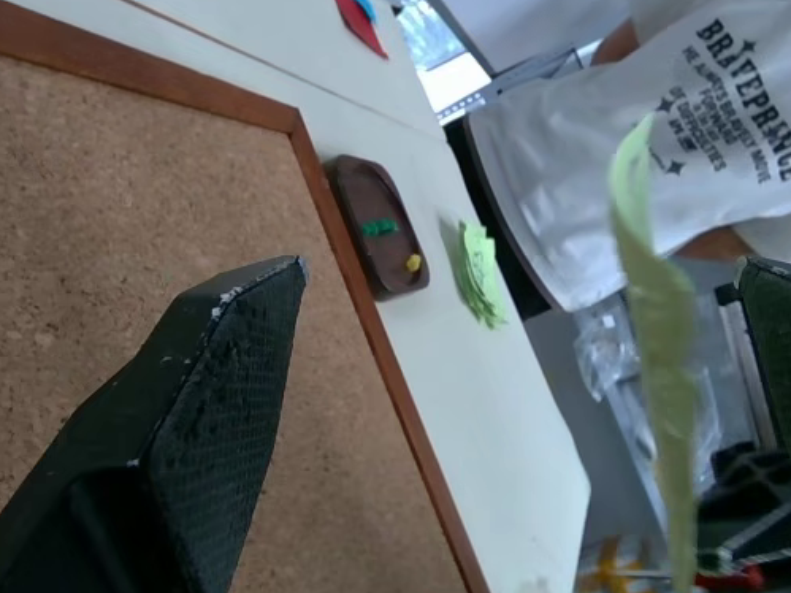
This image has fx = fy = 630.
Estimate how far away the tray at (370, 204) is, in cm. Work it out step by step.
Actual size ≈ 8.8 cm
Opposite edges: (351, 156), (406, 294)
Size in pixels = √((406 - 351)² + (294 - 156)²) = 149 px
Depth = focal length · actual size / size in pixels = 630 · 8.8 / 149 = 37.2 cm
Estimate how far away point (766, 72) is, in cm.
84.0
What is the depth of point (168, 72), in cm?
23.1
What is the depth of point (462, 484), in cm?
35.5
